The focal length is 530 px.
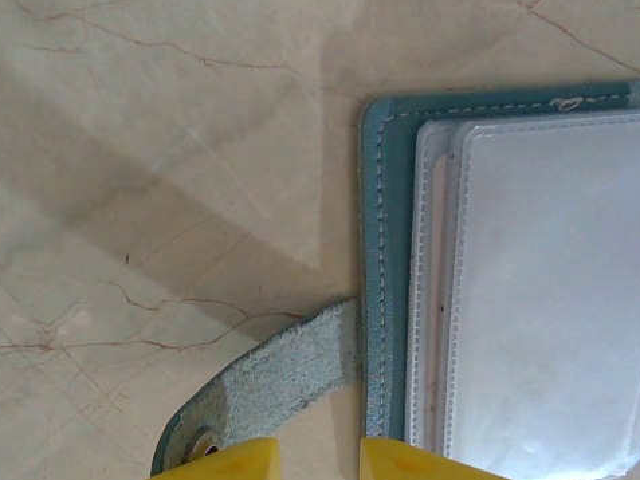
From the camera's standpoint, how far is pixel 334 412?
0.12 metres

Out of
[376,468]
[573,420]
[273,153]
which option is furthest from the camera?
[573,420]

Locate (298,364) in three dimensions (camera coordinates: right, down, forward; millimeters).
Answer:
(-5, 27, 114)

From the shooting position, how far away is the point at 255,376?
11.0cm

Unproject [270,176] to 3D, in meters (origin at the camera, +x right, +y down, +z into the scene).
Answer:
(-0.010, -0.012, 0.102)

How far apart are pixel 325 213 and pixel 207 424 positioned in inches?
1.84

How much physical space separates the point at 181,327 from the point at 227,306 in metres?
0.01

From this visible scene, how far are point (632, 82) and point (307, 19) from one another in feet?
0.23

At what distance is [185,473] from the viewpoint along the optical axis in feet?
0.24

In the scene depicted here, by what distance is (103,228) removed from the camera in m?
0.10

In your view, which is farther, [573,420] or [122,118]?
[573,420]

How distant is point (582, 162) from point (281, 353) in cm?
7.1

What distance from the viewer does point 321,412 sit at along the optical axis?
4.84 inches

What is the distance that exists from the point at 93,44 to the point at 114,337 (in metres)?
0.06

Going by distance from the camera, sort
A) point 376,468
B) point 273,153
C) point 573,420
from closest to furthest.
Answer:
point 376,468 → point 273,153 → point 573,420

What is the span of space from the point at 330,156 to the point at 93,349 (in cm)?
6.2

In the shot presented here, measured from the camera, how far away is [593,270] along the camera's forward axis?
0.360 ft

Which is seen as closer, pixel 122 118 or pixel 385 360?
pixel 122 118

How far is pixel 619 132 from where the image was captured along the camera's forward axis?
0.10 meters

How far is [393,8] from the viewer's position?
9.7 centimetres

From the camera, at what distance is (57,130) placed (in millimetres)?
91

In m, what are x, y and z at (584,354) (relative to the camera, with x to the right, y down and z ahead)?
(0.059, 0.026, 0.117)
